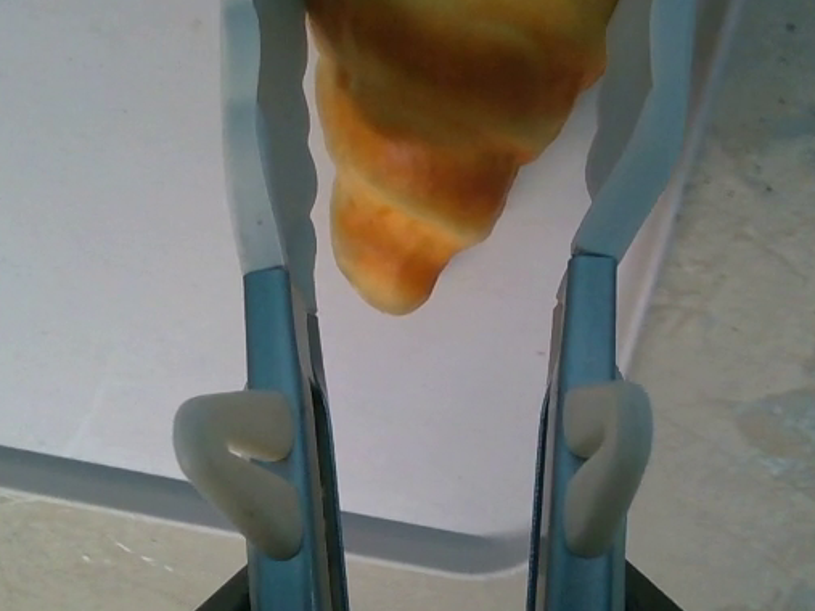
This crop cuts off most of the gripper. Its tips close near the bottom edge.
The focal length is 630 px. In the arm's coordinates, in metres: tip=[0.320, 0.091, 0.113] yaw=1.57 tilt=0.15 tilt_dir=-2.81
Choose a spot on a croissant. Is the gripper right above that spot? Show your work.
Croissant: at (449, 82)
Spot straight below the gripper: (453, 359)
Gap right in the image ≈ 0.000 m
Gap up in the image ≈ 0.074 m
Image right, in the arm's axes = (cos(yaw), sin(yaw)) = (cos(1.57), sin(1.57)) = (0.001, 1.000)
Image up, in the arm's axes = (-sin(yaw), cos(yaw)) = (-1.000, 0.001)
Move = gap right × image right + gap up × image up = 0.000 × (0.001, 1.000) + 0.074 × (-1.000, 0.001) = (-0.074, 0.000) m
Target = tip + move = (0.320, 0.091) + (-0.074, 0.000) = (0.246, 0.091) m
Distance to move = √((-0.074)² + 0.000²) = 0.074 m
Lined up (within 0.02 m)? 0.074 ≥ 0.02, so no
